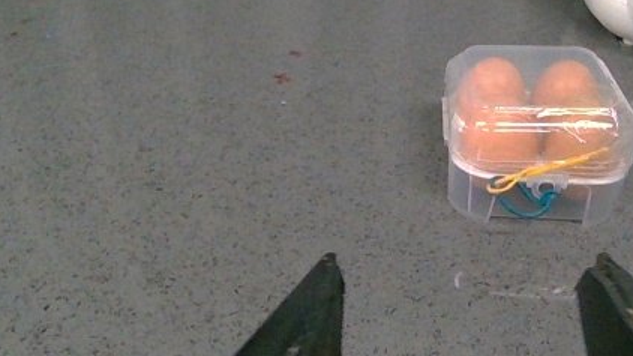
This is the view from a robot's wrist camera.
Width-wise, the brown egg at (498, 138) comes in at 0.041 metres.
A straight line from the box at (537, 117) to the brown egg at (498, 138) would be 0.025 metres long.
